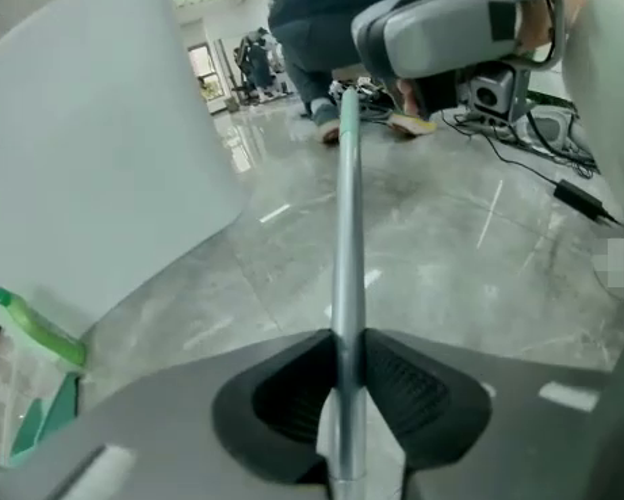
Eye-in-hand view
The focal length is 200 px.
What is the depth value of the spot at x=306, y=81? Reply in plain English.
Maybe 0.571 m.
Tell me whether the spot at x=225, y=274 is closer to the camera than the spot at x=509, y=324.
No
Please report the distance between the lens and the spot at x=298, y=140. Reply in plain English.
Estimated at 0.843 m.
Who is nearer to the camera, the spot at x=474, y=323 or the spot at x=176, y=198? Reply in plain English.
The spot at x=474, y=323 is closest.
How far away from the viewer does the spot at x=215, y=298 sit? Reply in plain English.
The spot at x=215, y=298 sits about 0.364 m away.
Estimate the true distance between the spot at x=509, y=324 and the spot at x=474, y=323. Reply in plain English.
The distance is about 0.051 m.
